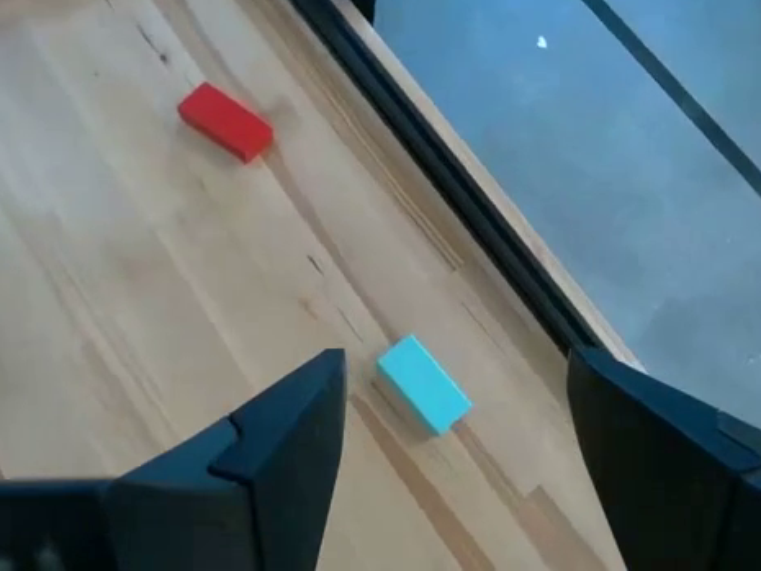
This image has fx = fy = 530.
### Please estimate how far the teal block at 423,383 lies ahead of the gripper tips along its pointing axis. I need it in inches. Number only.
7.7

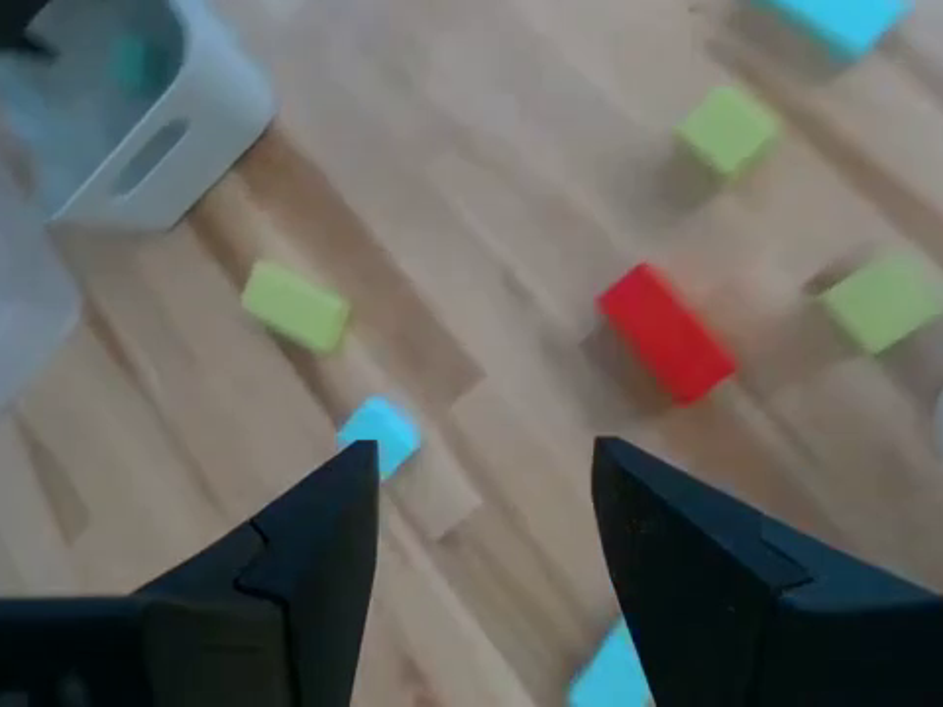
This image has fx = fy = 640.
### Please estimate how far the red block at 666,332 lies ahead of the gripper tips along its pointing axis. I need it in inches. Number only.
6.8

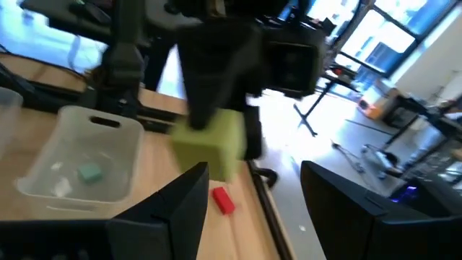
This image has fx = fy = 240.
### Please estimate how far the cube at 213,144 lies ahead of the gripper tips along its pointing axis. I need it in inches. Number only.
0.4

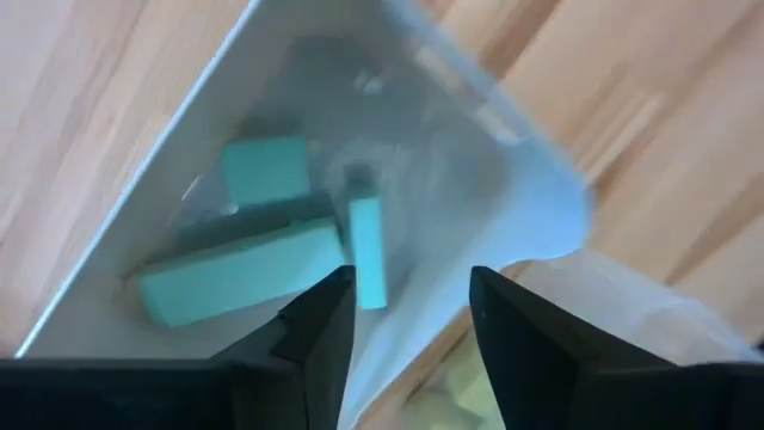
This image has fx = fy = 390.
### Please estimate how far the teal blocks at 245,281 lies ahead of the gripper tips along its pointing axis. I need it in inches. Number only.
3.1

